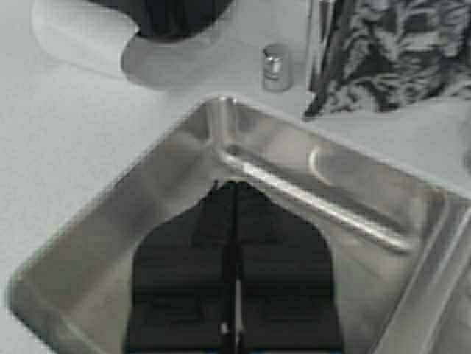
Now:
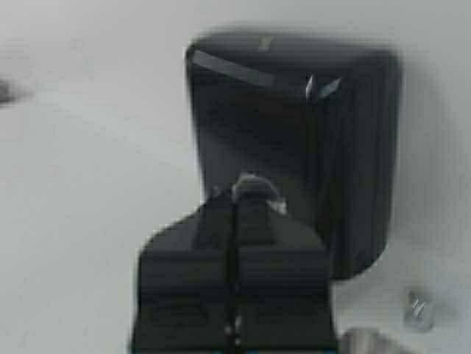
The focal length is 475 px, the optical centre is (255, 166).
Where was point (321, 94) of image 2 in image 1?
out of view
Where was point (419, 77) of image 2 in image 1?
out of view
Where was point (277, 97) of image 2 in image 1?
out of view
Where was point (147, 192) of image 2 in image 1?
out of view
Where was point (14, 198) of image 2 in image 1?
out of view
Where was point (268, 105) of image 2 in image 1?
out of view
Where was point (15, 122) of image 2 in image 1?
out of view
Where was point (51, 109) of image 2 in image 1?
out of view
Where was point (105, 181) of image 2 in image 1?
out of view
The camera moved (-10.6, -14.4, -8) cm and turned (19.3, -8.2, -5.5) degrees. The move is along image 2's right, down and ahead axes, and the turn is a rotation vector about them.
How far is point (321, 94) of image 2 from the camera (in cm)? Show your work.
Same point in image 1: out of view, so can't triangulate
Depth by eye ≈ 50.0 cm
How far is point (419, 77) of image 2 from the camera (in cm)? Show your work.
Same point in image 1: out of view, so can't triangulate
Depth by eye ≈ 54.1 cm
